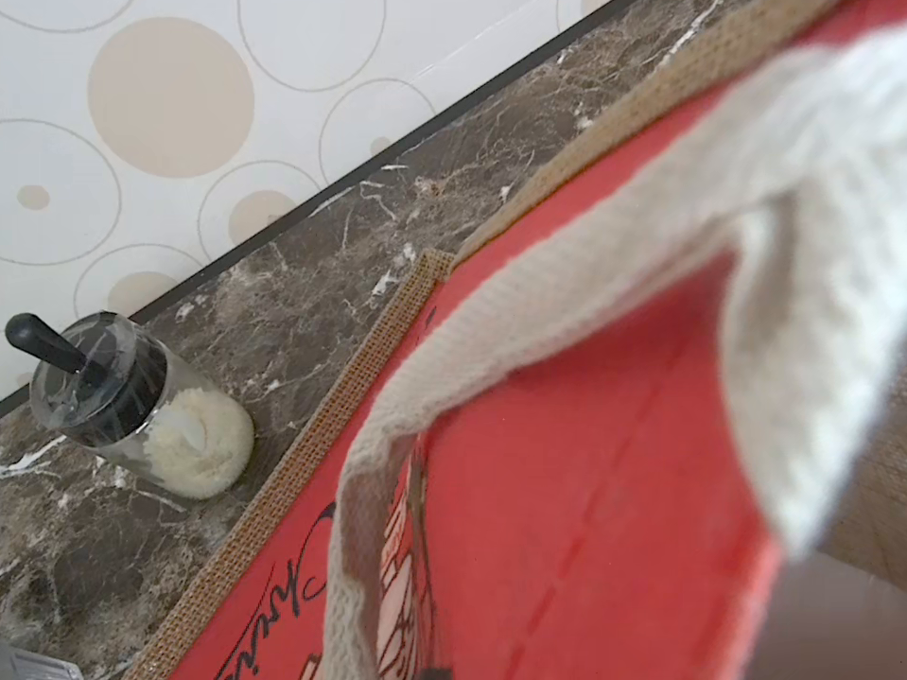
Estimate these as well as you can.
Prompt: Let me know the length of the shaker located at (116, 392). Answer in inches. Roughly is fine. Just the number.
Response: 6

